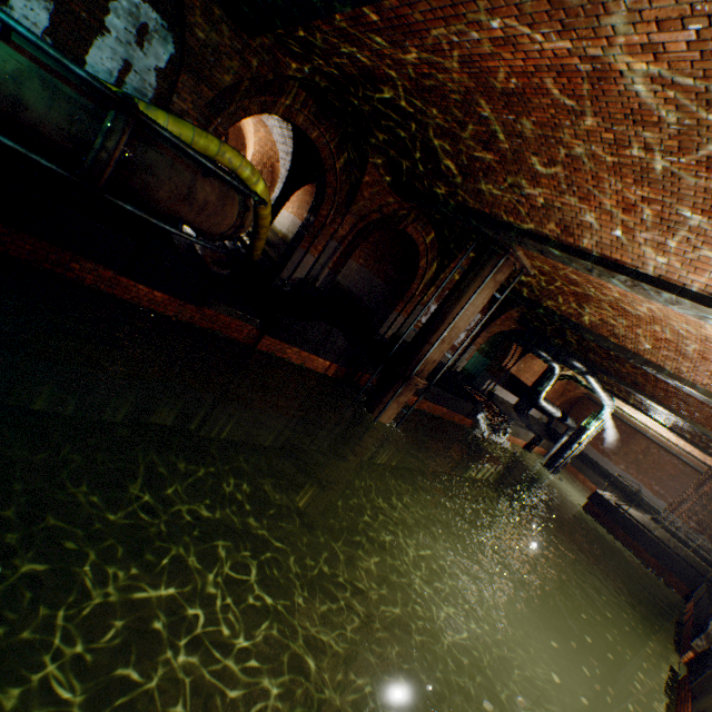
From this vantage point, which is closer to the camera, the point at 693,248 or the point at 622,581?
the point at 693,248

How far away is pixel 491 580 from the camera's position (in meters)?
15.5

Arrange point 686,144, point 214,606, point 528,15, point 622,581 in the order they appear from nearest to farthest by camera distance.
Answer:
point 528,15 → point 686,144 → point 214,606 → point 622,581

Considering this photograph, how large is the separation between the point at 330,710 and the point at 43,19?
13884mm

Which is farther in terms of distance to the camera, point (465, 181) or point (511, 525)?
point (511, 525)

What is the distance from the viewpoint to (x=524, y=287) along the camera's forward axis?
11125mm

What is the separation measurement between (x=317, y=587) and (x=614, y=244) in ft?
33.4

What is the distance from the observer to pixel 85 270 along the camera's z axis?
6.62 metres

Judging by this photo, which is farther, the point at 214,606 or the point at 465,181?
the point at 214,606

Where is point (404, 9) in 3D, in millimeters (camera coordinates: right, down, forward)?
(508, -3641, 3740)

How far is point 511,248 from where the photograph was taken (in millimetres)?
8961

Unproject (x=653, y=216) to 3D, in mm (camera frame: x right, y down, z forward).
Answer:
(3657, -1716, 4375)

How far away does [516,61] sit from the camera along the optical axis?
365 cm

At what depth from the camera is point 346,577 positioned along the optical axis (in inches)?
413

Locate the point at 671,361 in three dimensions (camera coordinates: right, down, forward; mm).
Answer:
(7295, 116, 8234)

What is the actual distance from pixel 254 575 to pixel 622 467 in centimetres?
3081

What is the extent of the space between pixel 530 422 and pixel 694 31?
27.6 metres

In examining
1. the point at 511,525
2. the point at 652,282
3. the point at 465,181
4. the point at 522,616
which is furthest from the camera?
the point at 511,525

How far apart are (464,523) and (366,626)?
10.3 meters

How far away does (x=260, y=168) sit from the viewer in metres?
18.2

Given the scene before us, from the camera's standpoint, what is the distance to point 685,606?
1435cm

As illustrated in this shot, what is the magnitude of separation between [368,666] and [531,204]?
35.0 ft

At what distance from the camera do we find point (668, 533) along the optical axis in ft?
59.8
